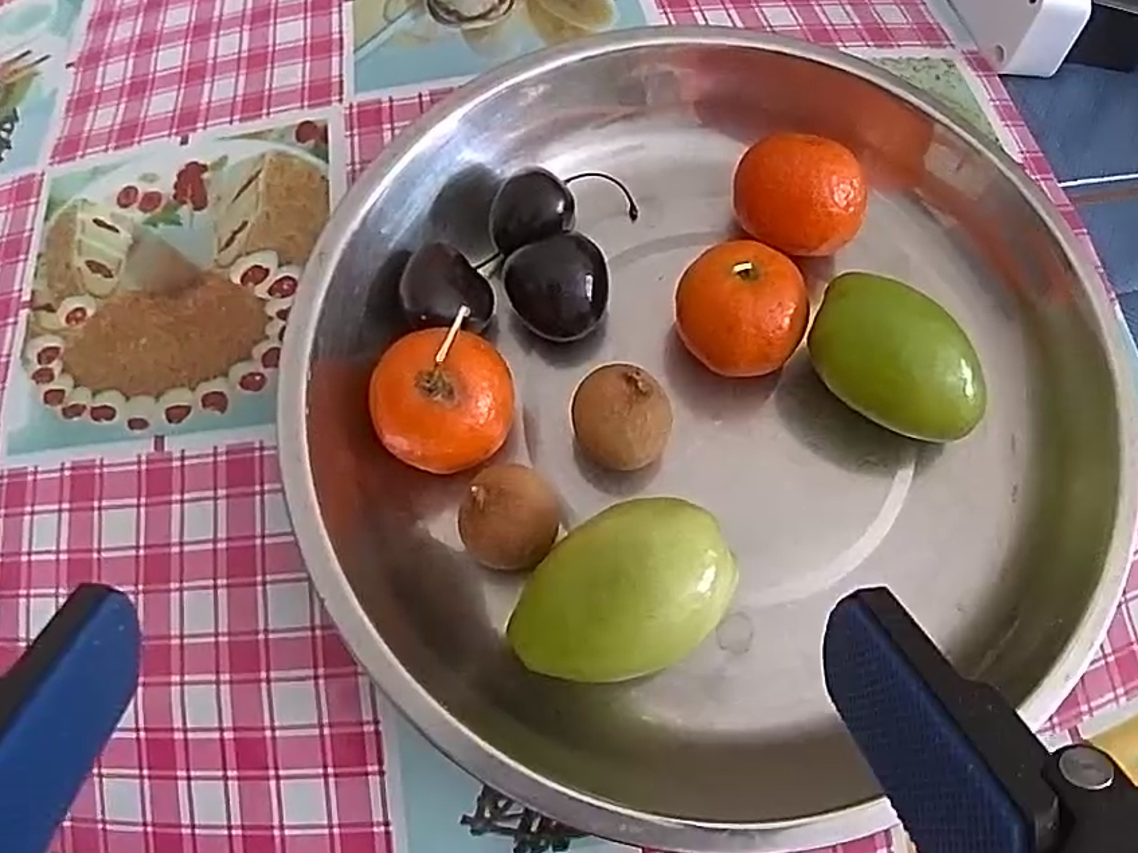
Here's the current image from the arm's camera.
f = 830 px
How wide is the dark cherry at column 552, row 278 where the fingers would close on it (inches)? About 1.1in.
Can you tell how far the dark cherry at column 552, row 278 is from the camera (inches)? The camera is 8.9in from the dark cherry at column 552, row 278.
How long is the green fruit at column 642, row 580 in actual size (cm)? Estimated 5.3cm.
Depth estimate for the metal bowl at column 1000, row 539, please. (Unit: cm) It's about 19.5cm away.
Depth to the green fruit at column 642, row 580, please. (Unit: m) About 0.171m from the camera.
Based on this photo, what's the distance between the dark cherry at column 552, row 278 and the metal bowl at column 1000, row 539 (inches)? Estimated: 5.9in.
